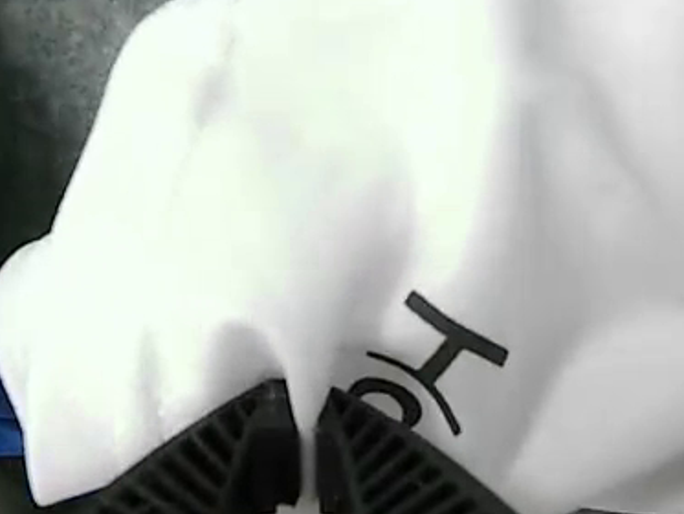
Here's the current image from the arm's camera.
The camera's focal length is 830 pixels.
Q: Give me the depth of point (411, 461). Round it.
A: 10cm
Q: Point (30, 513) or point (631, 443): which one is nearer the camera?
A: Point (631, 443)
Q: So how far away from us is point (13, 480) in this picture? Round it.
A: 15cm
